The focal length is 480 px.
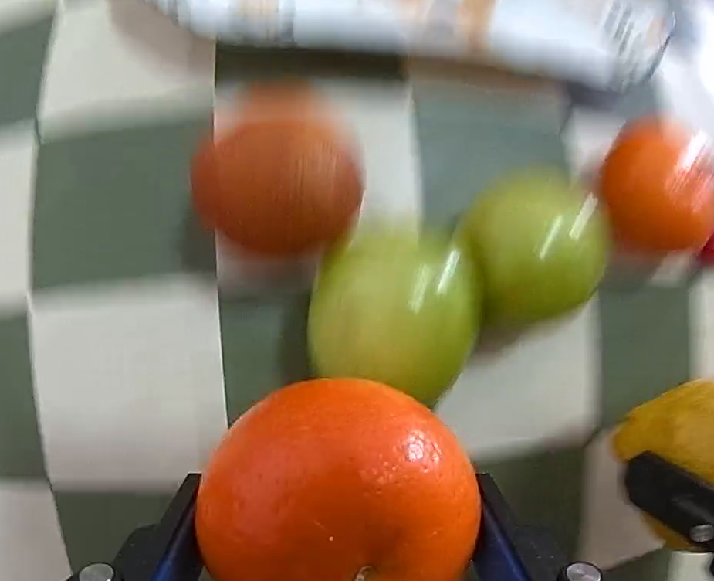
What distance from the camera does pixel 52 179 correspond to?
0.550 ft

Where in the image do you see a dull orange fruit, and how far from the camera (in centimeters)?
(278, 184), 13.5 centimeters

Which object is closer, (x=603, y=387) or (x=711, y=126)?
(x=603, y=387)

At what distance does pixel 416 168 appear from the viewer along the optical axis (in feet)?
0.636

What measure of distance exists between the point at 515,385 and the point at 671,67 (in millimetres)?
236

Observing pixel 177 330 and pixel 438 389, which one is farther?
pixel 177 330

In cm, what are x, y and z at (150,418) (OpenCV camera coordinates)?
(-8.1, 4.8, 16.8)

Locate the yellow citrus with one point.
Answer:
[700, 441]

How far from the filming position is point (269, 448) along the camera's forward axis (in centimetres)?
8.4

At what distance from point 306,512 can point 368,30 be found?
0.611ft

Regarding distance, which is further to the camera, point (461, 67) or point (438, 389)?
point (461, 67)

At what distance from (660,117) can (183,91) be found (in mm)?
254

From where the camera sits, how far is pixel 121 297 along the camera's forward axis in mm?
169

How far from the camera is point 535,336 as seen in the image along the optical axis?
0.647 ft

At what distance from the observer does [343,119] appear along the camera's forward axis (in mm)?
190

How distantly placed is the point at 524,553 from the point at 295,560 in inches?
1.69

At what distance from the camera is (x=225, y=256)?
17.8 centimetres

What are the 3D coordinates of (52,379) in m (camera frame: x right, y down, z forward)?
(-0.124, 0.033, 0.161)

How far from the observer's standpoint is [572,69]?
194 mm
